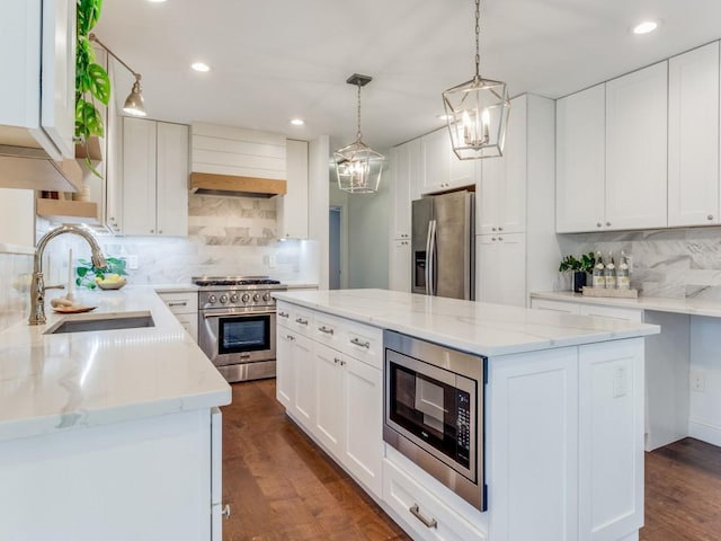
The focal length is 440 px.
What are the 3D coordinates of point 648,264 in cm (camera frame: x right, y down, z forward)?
(222, -5, 338)

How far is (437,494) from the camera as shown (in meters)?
1.65

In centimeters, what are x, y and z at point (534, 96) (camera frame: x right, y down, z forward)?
(144, -144, 362)

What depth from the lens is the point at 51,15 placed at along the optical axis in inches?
24.2

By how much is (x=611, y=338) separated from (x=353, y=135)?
380 centimetres

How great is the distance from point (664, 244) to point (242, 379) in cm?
383

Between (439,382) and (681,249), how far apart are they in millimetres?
2616

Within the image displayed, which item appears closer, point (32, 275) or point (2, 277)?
point (2, 277)

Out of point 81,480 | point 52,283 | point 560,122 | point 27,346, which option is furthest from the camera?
point 560,122

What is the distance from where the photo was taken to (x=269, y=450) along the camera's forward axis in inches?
109

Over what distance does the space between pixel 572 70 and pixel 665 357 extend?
2.10 meters

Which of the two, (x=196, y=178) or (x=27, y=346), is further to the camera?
(x=196, y=178)

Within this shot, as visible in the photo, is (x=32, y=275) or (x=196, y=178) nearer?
(x=32, y=275)

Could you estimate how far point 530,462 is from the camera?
4.85ft

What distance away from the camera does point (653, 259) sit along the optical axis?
3342 millimetres

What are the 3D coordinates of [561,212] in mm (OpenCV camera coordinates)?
(1699, -490, 3705)

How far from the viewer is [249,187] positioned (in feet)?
14.8

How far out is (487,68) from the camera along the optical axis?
3145 mm

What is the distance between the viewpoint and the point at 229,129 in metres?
4.47

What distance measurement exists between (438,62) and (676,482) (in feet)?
9.62

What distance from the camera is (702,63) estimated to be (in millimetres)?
2766

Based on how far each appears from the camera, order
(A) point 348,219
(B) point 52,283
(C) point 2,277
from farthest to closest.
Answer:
(A) point 348,219 > (B) point 52,283 > (C) point 2,277

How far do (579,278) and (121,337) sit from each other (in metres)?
3.46
